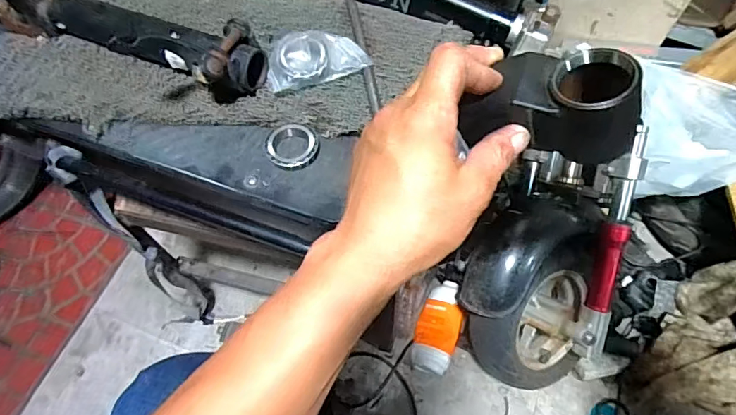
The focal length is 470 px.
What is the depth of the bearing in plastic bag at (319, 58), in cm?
41.1
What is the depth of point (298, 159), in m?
0.387
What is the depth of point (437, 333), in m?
0.806
